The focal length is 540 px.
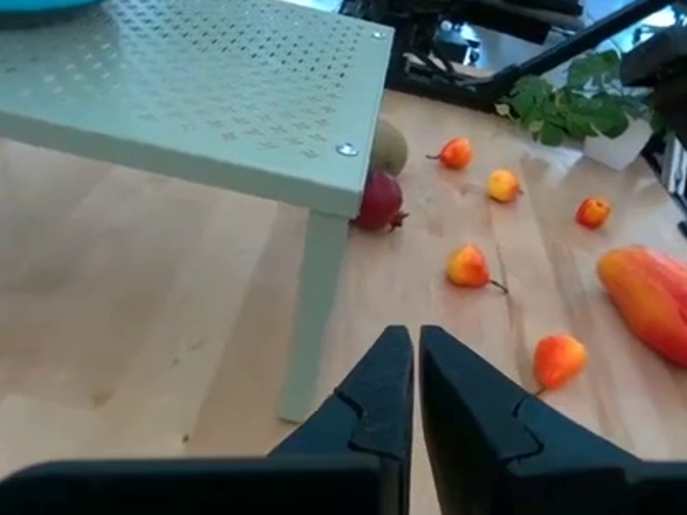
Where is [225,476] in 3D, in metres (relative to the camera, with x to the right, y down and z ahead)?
(-0.008, 0.015, 0.036)

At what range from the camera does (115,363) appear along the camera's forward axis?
29.9cm

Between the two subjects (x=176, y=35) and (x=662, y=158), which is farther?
(x=662, y=158)

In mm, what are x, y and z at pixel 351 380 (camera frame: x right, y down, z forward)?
(1, 18, 80)

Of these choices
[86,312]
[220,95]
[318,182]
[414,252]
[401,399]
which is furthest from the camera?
[414,252]

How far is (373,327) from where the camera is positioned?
0.35 meters

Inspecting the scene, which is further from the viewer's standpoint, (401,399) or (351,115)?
(351,115)

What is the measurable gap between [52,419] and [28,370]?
36mm

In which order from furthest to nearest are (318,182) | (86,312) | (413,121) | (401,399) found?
1. (413,121)
2. (86,312)
3. (318,182)
4. (401,399)

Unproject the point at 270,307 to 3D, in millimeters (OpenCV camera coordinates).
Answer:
(-47, 32, 352)

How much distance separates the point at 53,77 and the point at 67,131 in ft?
0.14

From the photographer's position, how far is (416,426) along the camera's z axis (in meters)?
0.29

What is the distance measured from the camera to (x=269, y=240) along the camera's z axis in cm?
40.5

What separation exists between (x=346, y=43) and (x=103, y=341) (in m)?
0.22

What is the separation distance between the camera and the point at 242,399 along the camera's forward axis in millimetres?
295

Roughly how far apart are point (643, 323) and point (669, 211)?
256 millimetres

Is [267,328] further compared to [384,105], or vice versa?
[384,105]

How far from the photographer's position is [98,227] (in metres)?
0.38

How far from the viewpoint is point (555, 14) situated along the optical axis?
0.98m

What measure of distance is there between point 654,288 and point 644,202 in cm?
23.7

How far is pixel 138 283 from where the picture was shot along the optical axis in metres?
0.35

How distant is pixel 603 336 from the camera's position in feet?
1.28

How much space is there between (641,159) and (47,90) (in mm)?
675
